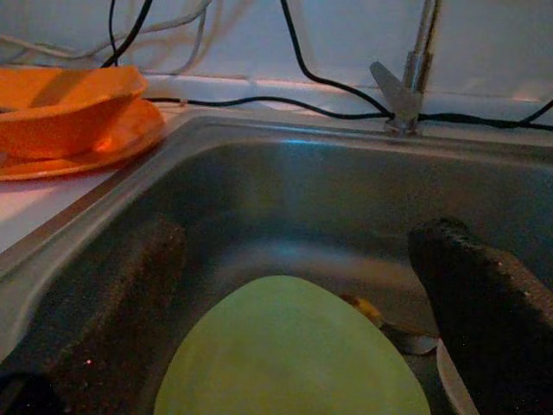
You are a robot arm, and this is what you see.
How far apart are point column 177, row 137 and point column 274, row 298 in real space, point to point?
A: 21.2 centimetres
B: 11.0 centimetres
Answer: A
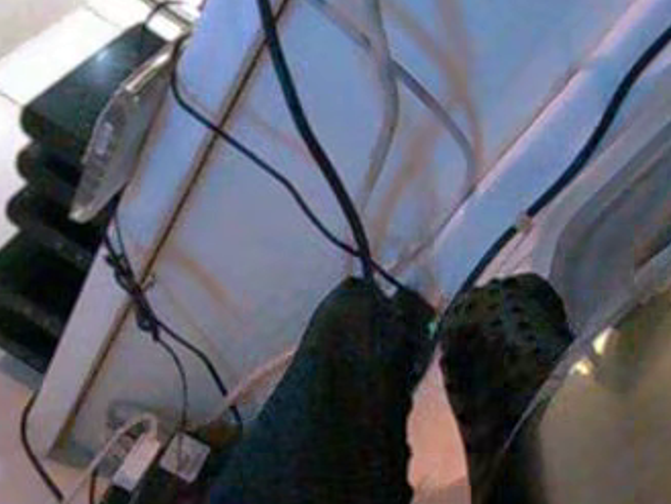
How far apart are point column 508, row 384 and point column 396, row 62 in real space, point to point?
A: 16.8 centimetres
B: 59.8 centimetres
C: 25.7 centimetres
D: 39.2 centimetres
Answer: D
